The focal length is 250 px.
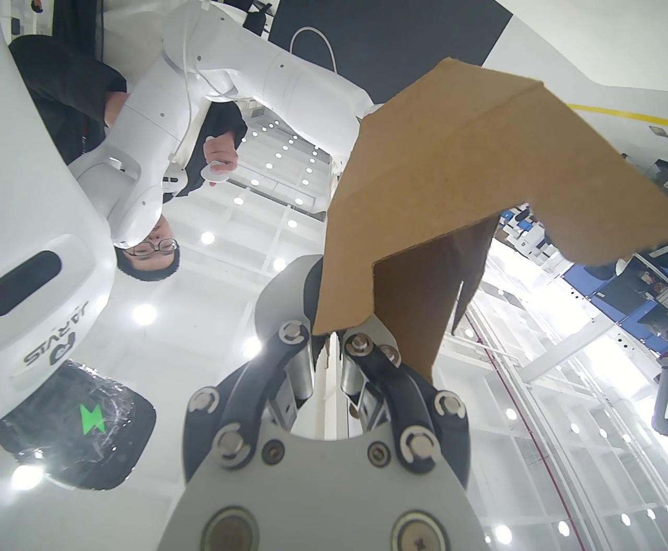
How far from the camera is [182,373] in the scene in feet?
15.520

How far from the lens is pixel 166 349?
16.092 feet

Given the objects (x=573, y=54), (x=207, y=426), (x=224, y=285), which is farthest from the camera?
(x=224, y=285)

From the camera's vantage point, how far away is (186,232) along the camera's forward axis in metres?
6.524

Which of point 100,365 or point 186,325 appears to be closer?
point 100,365

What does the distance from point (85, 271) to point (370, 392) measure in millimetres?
279

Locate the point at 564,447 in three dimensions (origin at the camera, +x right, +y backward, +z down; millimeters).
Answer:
(5386, -5066, 3796)

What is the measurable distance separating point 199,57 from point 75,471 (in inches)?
23.98

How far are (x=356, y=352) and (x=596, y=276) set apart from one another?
462.8 cm

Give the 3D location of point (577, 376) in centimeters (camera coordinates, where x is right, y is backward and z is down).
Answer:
(620.3, -566.2, 239.9)

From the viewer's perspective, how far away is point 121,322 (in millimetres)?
4838

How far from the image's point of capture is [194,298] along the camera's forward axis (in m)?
5.766

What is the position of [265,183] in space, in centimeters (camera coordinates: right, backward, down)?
(-199.3, -820.0, -314.2)

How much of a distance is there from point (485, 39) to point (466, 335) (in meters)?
7.478

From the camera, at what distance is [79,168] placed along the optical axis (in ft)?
1.074

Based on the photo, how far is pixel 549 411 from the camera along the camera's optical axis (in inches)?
225.49

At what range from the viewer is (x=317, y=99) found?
1.146ft

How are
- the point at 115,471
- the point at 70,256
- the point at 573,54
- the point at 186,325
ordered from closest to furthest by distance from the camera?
the point at 70,256
the point at 115,471
the point at 573,54
the point at 186,325

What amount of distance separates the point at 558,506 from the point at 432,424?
8.278 metres

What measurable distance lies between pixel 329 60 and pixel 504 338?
804.6 cm

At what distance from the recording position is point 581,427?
5.294m

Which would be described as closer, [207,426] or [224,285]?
[207,426]

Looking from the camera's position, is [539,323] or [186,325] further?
[539,323]
